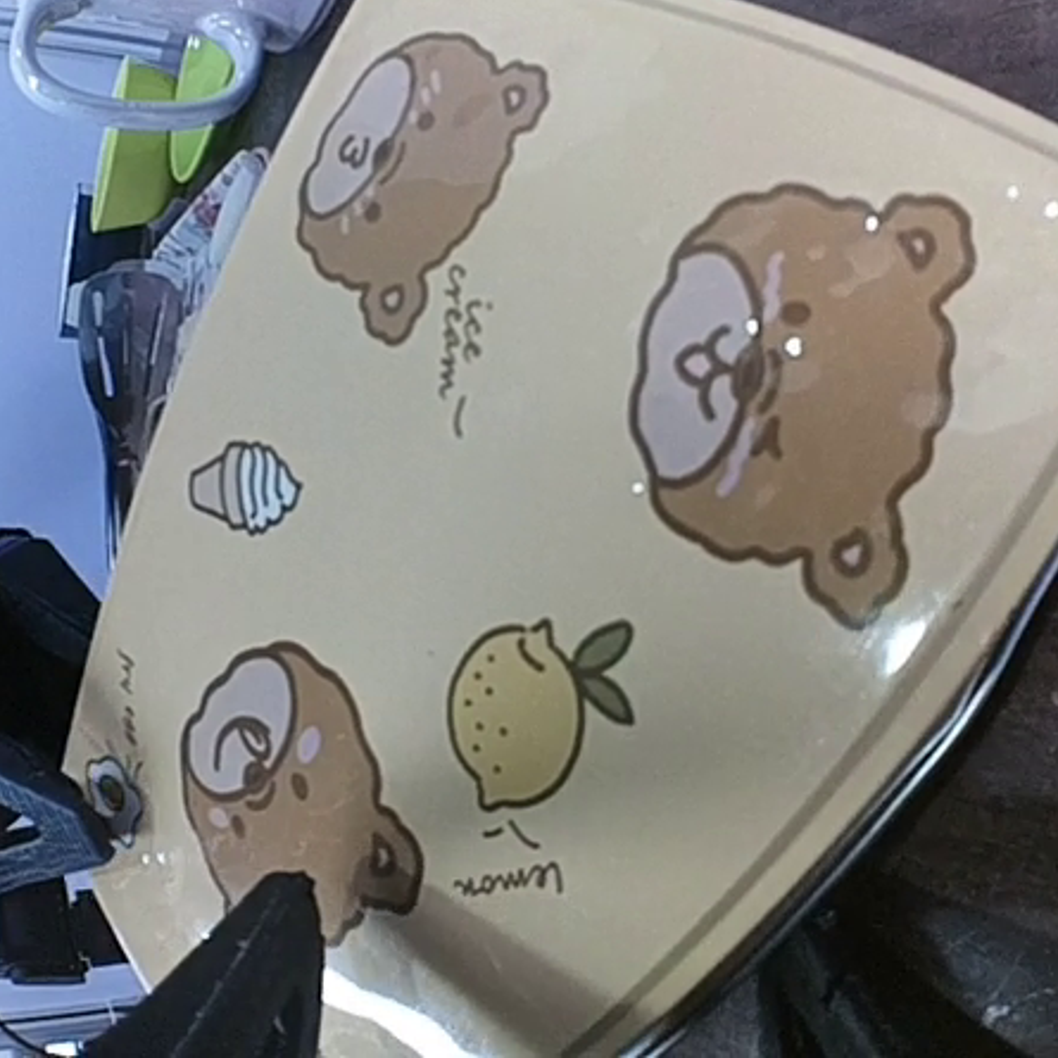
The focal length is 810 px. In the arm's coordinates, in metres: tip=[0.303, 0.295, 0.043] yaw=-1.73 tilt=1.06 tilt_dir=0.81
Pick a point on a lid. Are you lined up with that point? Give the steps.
Lid: at (671, 367)
Where the gripper would land if it went straight down: (536, 914)
Gap right in the picture ~ 0.026 m
Gap up in the picture ~ 0.063 m
Picture right, in the arm's axes = (cos(yaw), sin(yaw)) = (cos(-1.73), sin(-1.73)) = (-0.159, -0.987)
Picture up, in the arm's axes = (-sin(yaw), cos(yaw)) = (0.987, -0.159)
Move = gap right * picture right + gap up * picture up = 0.026 * (-0.159, -0.987) + 0.063 * (0.987, -0.159) = (0.058, -0.036) m
Goal = tip + move = (0.303, 0.295) + (0.058, -0.036) = (0.361, 0.259) m
Length of the move = sqrt(0.058**2 + (-0.036)**2) = 0.068 m
Lined up (within 0.02 m)? 0.068 >= 0.02, so no
